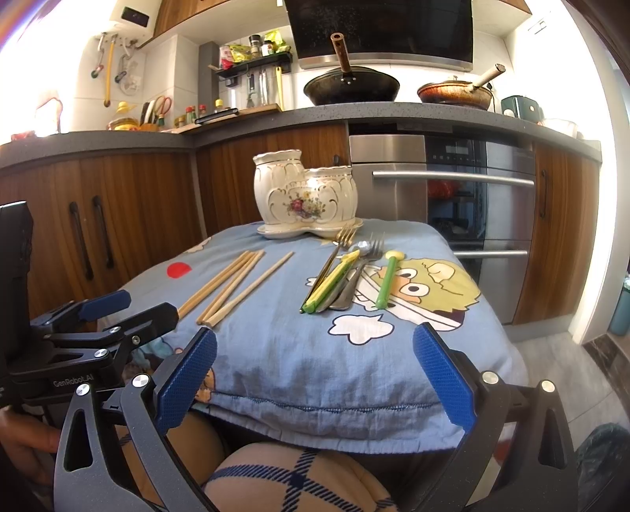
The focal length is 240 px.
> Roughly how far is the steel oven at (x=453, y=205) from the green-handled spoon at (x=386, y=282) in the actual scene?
49.3 cm.
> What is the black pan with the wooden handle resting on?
The grey countertop
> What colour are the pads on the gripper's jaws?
Blue
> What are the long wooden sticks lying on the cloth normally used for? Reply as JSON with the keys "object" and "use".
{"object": "chopsticks", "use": "picking up and eating food"}
